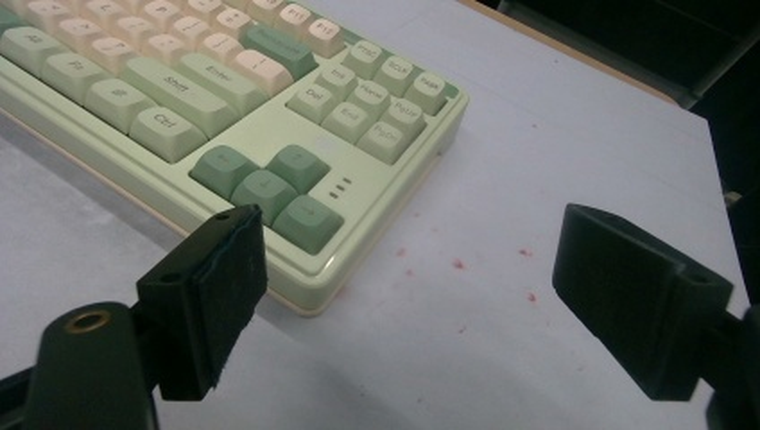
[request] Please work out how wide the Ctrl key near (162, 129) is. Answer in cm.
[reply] The Ctrl key near (162, 129): about 2.2 centimeters.
